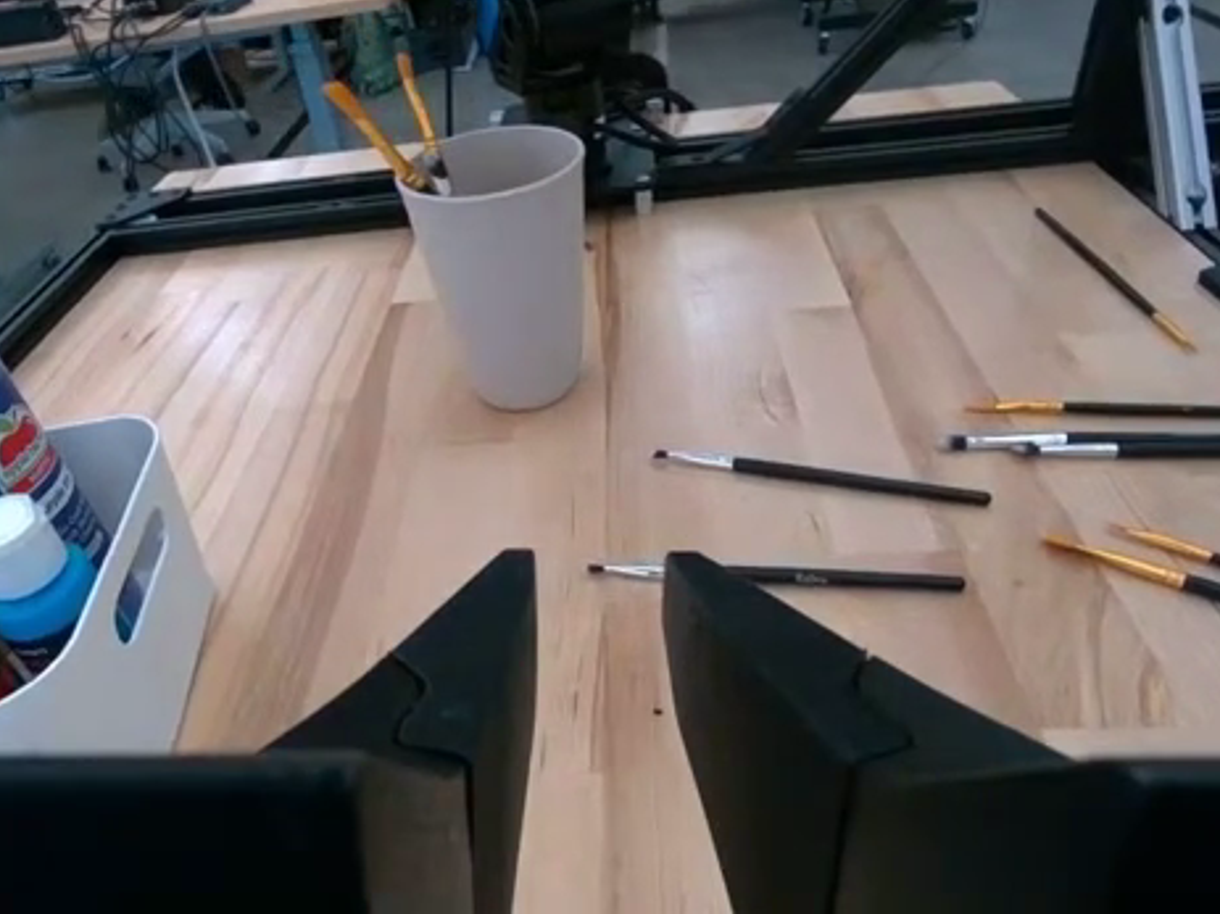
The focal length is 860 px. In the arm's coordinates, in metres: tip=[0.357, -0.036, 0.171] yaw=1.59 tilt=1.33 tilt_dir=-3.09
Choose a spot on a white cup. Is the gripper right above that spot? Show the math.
White cup: at (507, 256)
Where the gripper would land: below the picture
Gap right in the picture ≈ -0.026 m
Gap up in the picture ≈ 0.268 m
Picture right, in the arm's axes = (cos(yaw), sin(yaw)) = (cos(1.59), sin(1.59)) = (-0.019, 1.000)
Picture up, in the arm's axes = (-sin(yaw), cos(yaw)) = (-1.000, -0.019)
Move = gap right · picture right + gap up · picture up = -0.026 · (-0.019, 1.000) + 0.268 · (-1.000, -0.019) = (-0.268, -0.031) m
New position = tip + move = (0.357, -0.036) + (-0.268, -0.031) = (0.089, -0.067) m
Length of the move = √((-0.268)² + (-0.031)²) = 0.270 m
Lined up (within 0.02 m)? 0.270 ≥ 0.02, so no
